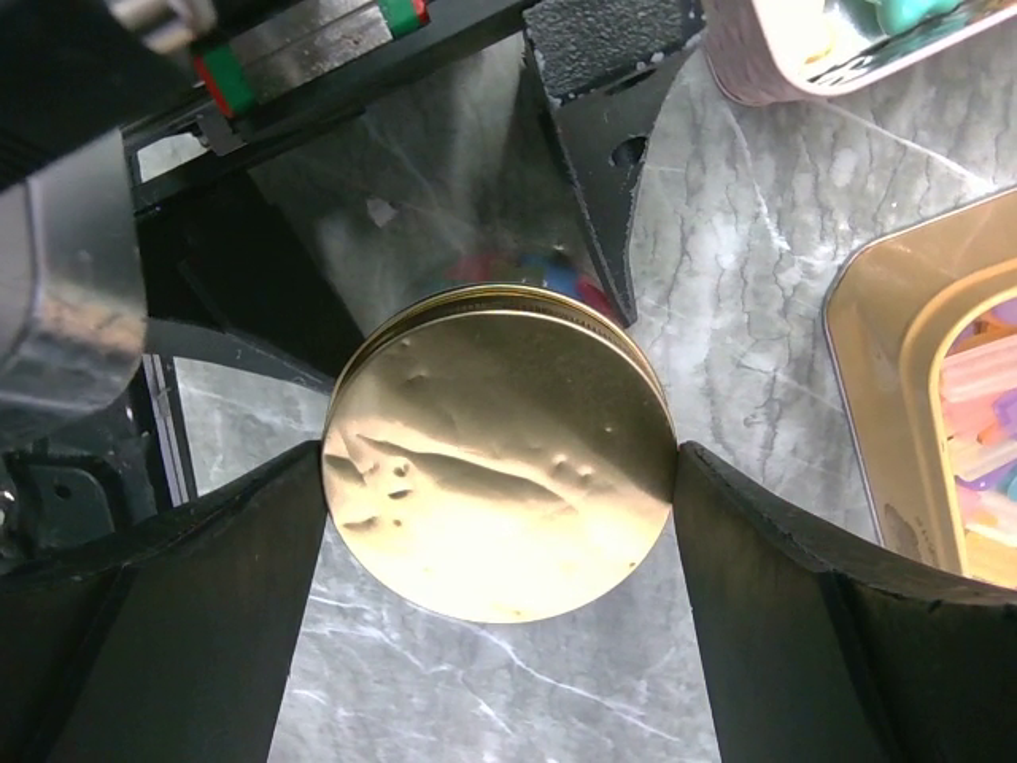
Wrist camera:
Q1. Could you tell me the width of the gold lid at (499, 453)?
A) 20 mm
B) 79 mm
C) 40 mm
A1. B

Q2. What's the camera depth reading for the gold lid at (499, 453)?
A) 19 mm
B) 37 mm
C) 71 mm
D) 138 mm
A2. D

